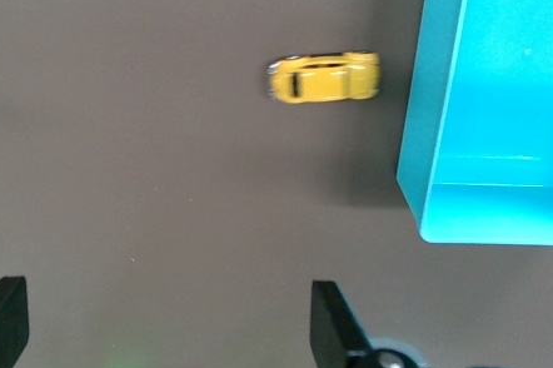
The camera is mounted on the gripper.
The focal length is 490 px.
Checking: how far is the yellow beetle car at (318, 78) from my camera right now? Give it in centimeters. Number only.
47.6

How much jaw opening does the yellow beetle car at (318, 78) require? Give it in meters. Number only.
0.047

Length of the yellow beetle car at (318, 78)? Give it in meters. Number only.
0.110

